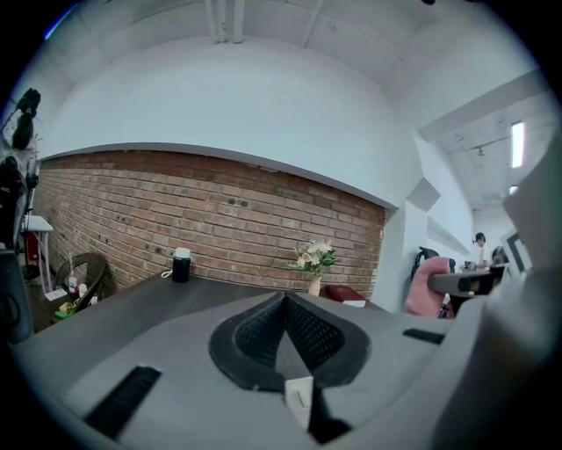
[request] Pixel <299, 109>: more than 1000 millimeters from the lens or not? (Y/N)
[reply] N
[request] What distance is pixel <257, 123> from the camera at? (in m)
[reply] 0.604 meters
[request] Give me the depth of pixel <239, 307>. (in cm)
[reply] 7.9 centimeters
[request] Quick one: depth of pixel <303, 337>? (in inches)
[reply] 3.0 inches
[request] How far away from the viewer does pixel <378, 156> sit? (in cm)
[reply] 78.6 centimeters
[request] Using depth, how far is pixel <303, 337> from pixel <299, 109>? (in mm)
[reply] 993 millimeters
